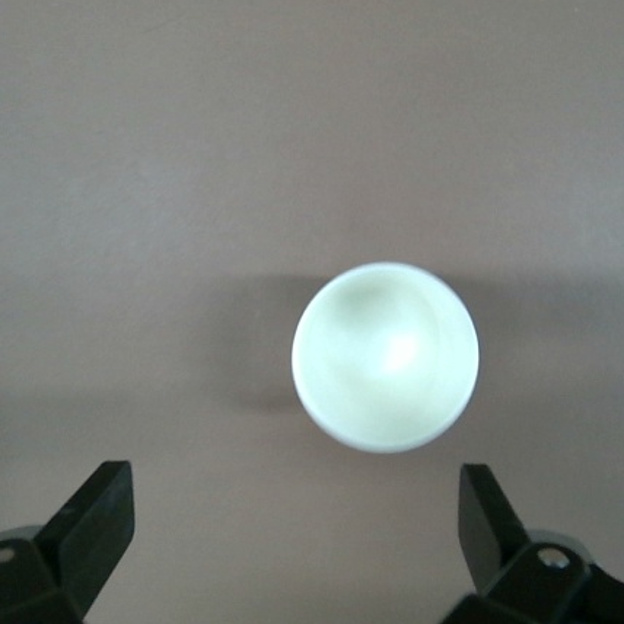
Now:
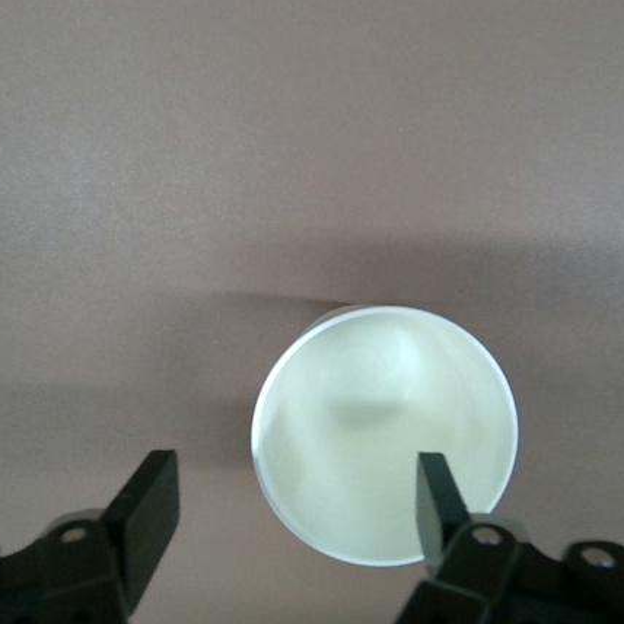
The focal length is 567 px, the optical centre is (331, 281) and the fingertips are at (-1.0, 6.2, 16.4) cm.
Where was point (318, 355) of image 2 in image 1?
[334, 319]
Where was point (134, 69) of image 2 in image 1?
[192, 110]
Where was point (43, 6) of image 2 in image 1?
[124, 68]
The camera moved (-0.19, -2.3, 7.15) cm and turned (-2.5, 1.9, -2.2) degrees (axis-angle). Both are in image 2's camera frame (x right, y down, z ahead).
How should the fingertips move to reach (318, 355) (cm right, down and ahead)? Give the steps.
Same point in image 1: (334, 319)
Lens distortion: small
With the camera's turn undone = (334, 319) rotated by (2.5, -1.9, 2.2) degrees = (314, 294)
Shift in y = 294 - 355 = -61 px
Pixels from centre = 294 - 281 = 13 px
Depth = (focal length * move down - pixels from centre * move ahead) / shift = (567 * (-2.3) - 13 * 7.15) / (-61) = (-1304.1 - 92.95) / (-61) = -1397.05 / (-61) = 22.9 cm
Right of the camera = (x - centre x) * depth / focal length = (318 - 331) * 22.9 / 567 = -0.5 cm
Down from the camera = (y - centre y) * depth / focal length = (355 - 281) * 22.9 / 567 = 3.0 cm
From the fingertips = (right, down, depth) - fingertips = (-0.5, 3.0, 22.9) - (-1.0, 6.2, 16.4) = (0.5, -3.2, 6.5) cm
Between the fingers? no
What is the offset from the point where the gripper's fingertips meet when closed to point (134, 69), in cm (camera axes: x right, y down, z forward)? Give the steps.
Same point in image 1: (192, 110)
Lens distortion: small
With the camera's turn undone = (192, 110) rotated by (2.5, -1.9, 2.2) degrees = (177, 75)
Shift in x = 177 - 134 = 43 px
Pixels from centre = 177 - 331 = -154 px
Depth = (focal length * move right - pixels from centre * move ahead) / shift = (567 * (-0.19) - (-154) * 7.15) / 43 = (-107.73 - (-1101.1)) / 43 = 993.37 / 43 = 23.1 cm
Right of the camera = (x - centre x) * depth / focal length = (134 - 331) * 23.1 / 567 = -8.0 cm
Down from the camera = (y - centre y) * depth / focal length = (69 - 281) * 23.1 / 567 = -8.6 cm
From the fingertips = (right, down, depth) - fingertips = (-8.0, -8.6, 23.1) - (-1.0, 6.2, 16.4) = (-7.0, -14.8, 6.7) cm
Between the fingers? no
